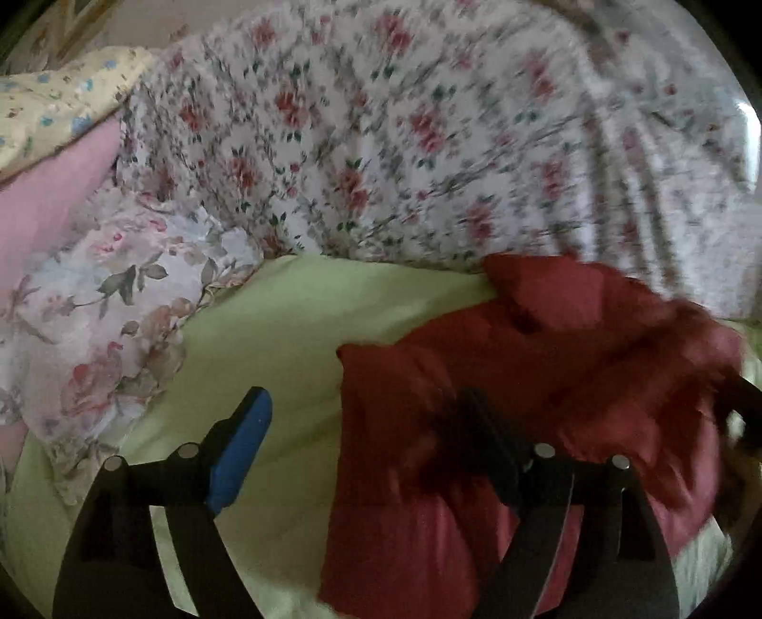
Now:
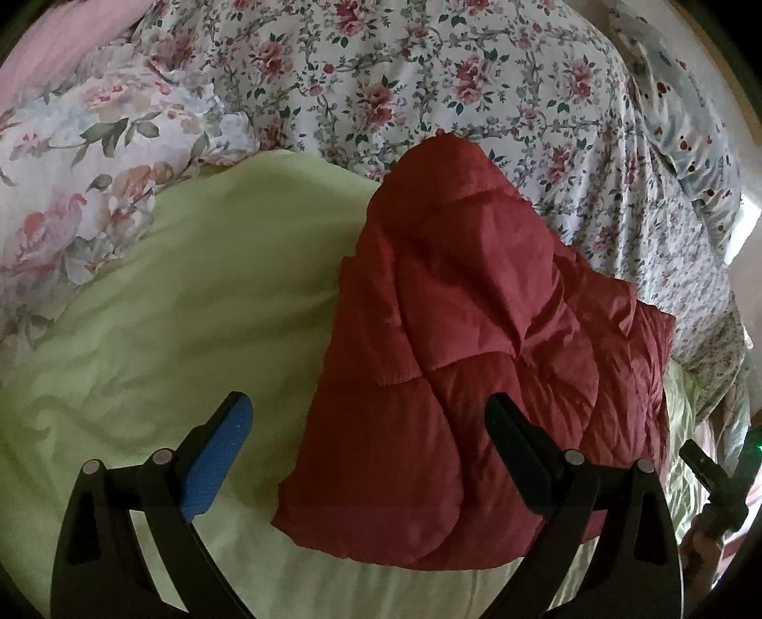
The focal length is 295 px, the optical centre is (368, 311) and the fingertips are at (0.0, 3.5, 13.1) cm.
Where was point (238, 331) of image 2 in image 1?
[274, 444]
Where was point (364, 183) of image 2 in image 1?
[368, 270]
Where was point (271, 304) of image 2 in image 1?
[299, 416]
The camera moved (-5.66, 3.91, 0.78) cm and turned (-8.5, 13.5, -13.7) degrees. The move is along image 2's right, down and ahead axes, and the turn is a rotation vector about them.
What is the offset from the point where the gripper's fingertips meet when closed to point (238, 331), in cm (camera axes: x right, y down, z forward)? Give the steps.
In image 1: (274, 444)
Lens distortion: too large to triangulate
Depth ≈ 20.5 cm
Right of the camera ≈ -9.7 cm
Down from the camera ≈ 1.5 cm
From the fingertips = (right, down, depth) - fingertips = (-9.7, 1.5, 20.5) - (0.0, 3.5, 13.1) = (-9.7, -2.0, 7.4) cm
If I closed now, would that point be between the fingertips? no
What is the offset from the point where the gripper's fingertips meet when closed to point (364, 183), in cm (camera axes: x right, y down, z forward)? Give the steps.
In image 1: (368, 270)
Lens distortion: small
Corrected for the turn = (368, 270) rotated by (8.5, -13.5, 13.7) degrees = (312, 215)
Shift in x = 312 - 364 = -52 px
Pixels from centre = 312 - 368 = -56 px
Depth = (focal length * move right - pixels from centre * move ahead) / shift = (295 * (-5.66) - (-56) * 0.78) / (-52) = (-1669.7 - (-43.68)) / (-52) = -1626.02 / (-52) = 31.3 cm
Right of the camera ≈ -0.5 cm
Down from the camera ≈ -14.6 cm
From the fingertips = (right, down, depth) - fingertips = (-0.5, -14.6, 31.3) - (0.0, 3.5, 13.1) = (-0.5, -18.1, 18.2) cm
If I closed now, would that point be between the fingertips? no
